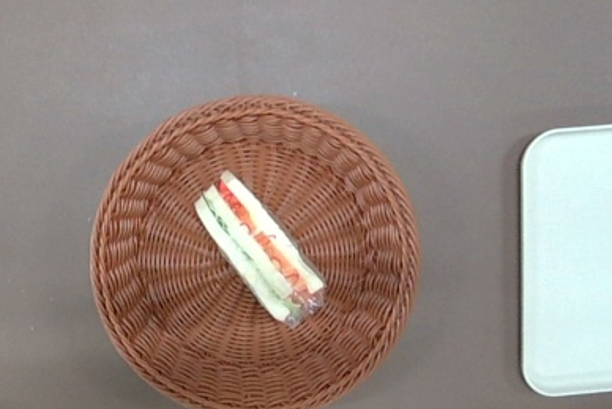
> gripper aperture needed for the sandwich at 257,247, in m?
roughly 0.049 meters
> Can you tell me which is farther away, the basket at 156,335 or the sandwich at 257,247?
the basket
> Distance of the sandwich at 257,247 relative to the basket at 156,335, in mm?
roughly 154 millimeters
